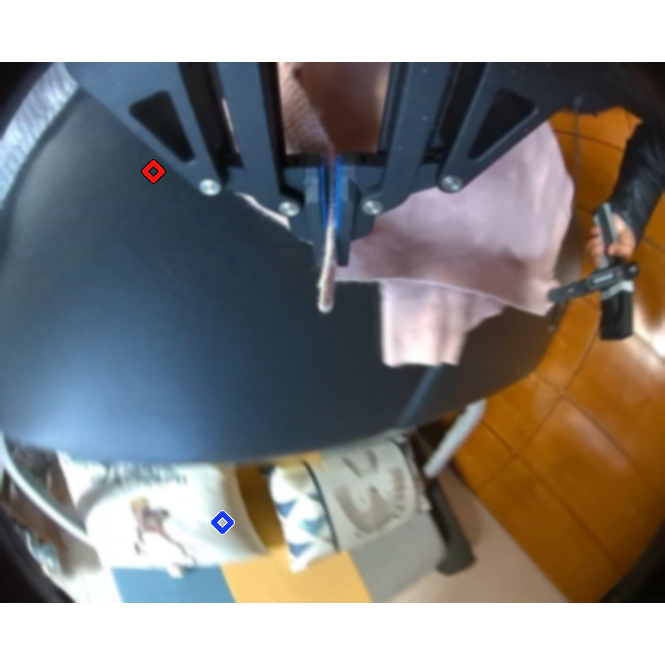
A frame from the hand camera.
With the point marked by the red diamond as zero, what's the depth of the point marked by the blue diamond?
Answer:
Compared with the point marked by the red diamond, the point marked by the blue diamond is farther from the lens by 302 millimeters.
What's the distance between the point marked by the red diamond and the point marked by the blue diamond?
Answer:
Measured in 3D, the distance from the point marked by the red diamond to the point marked by the blue diamond is 637 millimeters.
